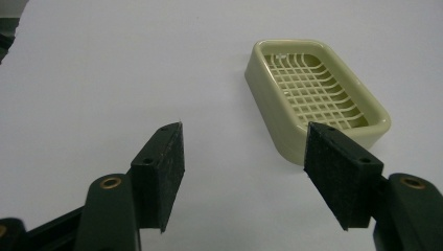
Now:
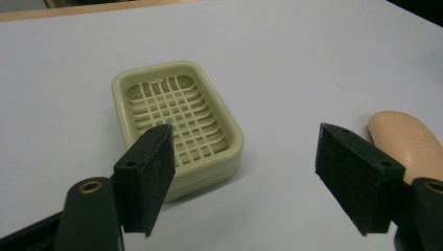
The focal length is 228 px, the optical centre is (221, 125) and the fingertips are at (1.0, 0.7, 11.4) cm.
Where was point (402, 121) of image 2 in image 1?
out of view
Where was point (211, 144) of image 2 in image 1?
[348, 120]
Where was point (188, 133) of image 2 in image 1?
[324, 106]
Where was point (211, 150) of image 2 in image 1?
[349, 124]
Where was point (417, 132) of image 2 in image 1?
out of view
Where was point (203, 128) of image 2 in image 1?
[336, 104]
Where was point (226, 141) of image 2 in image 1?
[363, 119]
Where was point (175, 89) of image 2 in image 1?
[302, 66]
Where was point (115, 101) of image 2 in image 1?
[261, 64]
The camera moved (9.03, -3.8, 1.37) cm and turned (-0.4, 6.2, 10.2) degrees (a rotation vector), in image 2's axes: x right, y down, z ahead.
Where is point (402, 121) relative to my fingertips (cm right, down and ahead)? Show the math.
Same point in image 1: out of view, so can't triangulate
Estimated depth ≈ 21.4 cm
Right of the camera ≈ 17.2 cm
Down from the camera ≈ -0.4 cm
Offset = (right, down, depth) - fingertips = (17.2, -0.4, 21.4) - (1.0, 0.7, 11.4) = (16.2, -1.1, 10.0) cm
Would closing now pinch that exact spot? no
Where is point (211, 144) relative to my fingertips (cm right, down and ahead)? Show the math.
Same point in image 1: (348, 120)
Lens distortion: small
Corrected for the turn = (348, 120) rotated by (0.4, -6.2, -10.2) degrees = (315, 100)
Shift in x = 315 - 211 = 104 px
Pixels from centre = 315 - 221 = 94 px
Depth = (focal length * move right - pixels from centre * move ahead) / shift = (228 * 9.03 - 94 * 1.37) / 104 = (2058.84 - 128.78) / 104 = 1930.06 / 104 = 18.6 cm
Right of the camera = (x - centre x) * depth / focal length = (211 - 221) * 18.6 / 228 = -0.8 cm
Down from the camera = (y - centre y) * depth / focal length = (144 - 125) * 18.6 / 228 = 1.6 cm
Offset = (right, down, depth) - fingertips = (-0.8, 1.6, 18.6) - (1.0, 0.7, 11.4) = (-1.8, 0.9, 7.2) cm
Would closing now pinch that exact spot? no
